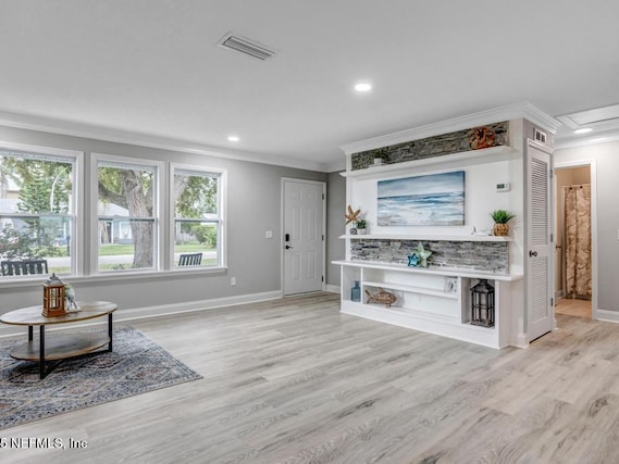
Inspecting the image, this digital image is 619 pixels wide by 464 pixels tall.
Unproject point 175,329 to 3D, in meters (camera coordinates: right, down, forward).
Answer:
(-1.59, 1.17, 4.52)

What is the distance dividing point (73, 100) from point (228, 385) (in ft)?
10.2

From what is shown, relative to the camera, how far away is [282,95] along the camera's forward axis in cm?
359

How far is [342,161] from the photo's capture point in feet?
22.7

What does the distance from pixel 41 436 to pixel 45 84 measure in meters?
2.84

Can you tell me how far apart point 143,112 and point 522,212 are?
416 centimetres

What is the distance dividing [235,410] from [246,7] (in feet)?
8.19

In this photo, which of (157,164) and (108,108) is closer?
(108,108)

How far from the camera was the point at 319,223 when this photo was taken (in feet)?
24.0

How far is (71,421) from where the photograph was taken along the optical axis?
7.84 ft

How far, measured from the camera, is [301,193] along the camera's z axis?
7.03 meters

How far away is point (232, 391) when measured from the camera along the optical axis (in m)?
2.80

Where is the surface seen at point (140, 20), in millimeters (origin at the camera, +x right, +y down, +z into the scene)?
(-1027, -1292, 2320)

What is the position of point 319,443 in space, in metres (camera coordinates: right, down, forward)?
(0.06, 1.19, 2.12)

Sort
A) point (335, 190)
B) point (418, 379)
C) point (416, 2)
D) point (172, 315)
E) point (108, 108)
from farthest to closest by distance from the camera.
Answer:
point (335, 190) → point (172, 315) → point (108, 108) → point (418, 379) → point (416, 2)

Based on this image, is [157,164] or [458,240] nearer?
[458,240]

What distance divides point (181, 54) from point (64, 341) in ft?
9.15

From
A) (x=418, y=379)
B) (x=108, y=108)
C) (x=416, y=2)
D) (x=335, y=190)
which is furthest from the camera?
(x=335, y=190)

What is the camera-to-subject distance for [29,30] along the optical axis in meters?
2.45

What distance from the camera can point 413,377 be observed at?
3046 mm

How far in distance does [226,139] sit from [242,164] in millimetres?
902

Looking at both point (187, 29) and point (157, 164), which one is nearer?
point (187, 29)

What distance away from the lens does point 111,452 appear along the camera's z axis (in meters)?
2.04
